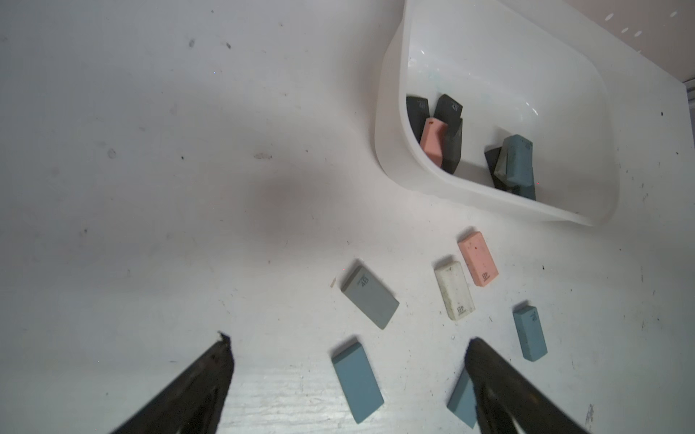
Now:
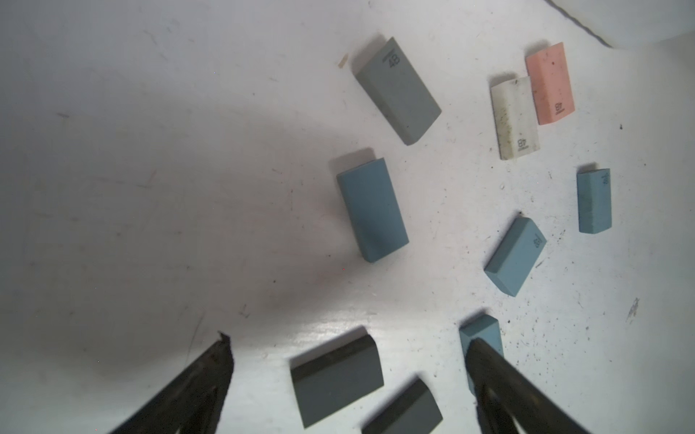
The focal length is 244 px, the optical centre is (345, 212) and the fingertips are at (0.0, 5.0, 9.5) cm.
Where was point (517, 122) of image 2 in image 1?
[455, 295]
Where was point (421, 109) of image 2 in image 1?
[385, 306]
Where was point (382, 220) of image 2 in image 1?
[364, 390]
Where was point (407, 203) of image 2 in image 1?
[382, 367]
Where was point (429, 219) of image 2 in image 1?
[399, 375]
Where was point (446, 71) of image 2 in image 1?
[402, 268]
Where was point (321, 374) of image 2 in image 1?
out of view
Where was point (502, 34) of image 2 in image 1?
[438, 233]
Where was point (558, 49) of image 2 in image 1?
[478, 237]
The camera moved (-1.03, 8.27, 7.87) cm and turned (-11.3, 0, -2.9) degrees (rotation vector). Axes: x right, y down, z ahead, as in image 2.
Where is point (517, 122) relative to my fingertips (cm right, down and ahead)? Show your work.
Same point in image 1: (455, 295)
Lens distortion: small, but non-square pixels can throw off triangulation
Depth ~ 15.0 cm
Right of the camera ~ 10.6 cm
Down from the camera ~ -5.2 cm
Offset = (right, down, depth) - fingertips = (10.6, -5.2, 15.0) - (0.0, 5.0, 9.5) = (10.6, -10.2, 5.5) cm
Would the fingertips close on that exact spot? no
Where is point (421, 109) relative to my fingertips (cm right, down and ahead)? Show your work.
Same point in image 1: (385, 306)
Lens distortion: small, but non-square pixels can throw off triangulation
Depth ~ 12.7 cm
Right of the camera ~ 3.9 cm
Down from the camera ~ -5.0 cm
Offset = (right, down, depth) - fingertips = (3.9, -5.0, 12.7) - (0.0, 5.0, 9.5) = (3.9, -10.0, 3.2) cm
Would the fingertips close on that exact spot? no
